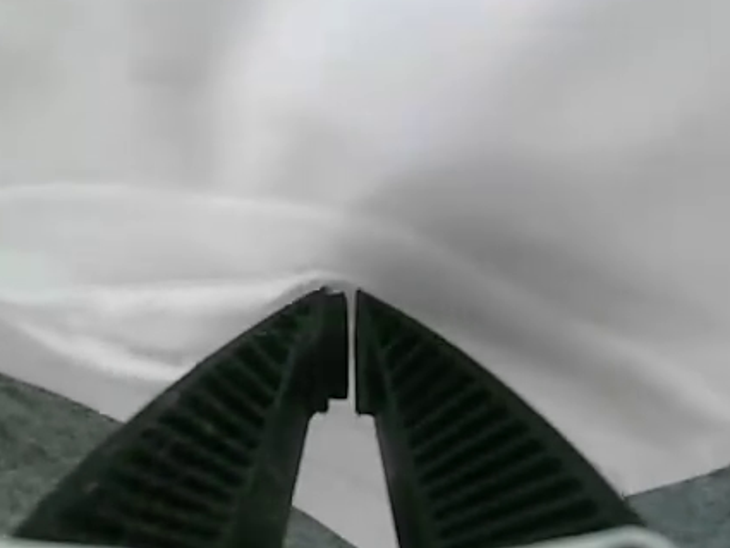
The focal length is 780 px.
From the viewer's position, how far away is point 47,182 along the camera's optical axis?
0.123 metres

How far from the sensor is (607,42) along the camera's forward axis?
0.326 ft

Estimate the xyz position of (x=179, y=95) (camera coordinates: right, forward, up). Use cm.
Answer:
(-2.6, 11.1, 2.5)

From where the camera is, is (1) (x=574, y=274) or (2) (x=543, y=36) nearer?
(2) (x=543, y=36)

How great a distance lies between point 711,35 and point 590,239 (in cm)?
3.5

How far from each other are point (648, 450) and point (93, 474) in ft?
0.342

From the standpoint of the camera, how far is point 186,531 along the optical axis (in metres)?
0.085

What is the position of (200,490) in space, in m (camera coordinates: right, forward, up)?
(-0.018, 0.091, -0.024)

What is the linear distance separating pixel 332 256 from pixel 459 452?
42 millimetres

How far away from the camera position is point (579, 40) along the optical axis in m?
0.100

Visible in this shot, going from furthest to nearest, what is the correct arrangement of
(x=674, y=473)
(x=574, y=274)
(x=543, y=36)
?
(x=674, y=473) > (x=574, y=274) > (x=543, y=36)

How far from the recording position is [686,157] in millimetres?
109

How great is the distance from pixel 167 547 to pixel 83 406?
8.2 cm

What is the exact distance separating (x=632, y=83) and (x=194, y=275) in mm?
74

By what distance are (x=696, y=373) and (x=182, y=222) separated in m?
0.092

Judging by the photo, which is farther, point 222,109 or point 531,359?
point 531,359

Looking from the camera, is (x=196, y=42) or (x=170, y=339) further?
(x=170, y=339)

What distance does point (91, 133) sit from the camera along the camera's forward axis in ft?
0.382

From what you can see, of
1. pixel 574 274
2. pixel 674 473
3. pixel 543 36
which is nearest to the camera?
pixel 543 36

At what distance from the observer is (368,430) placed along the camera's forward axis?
15.5 cm

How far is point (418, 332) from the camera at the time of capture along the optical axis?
116 millimetres

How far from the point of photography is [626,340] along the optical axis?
0.133m

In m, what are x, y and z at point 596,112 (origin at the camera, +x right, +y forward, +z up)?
(0.032, 0.106, 0.022)
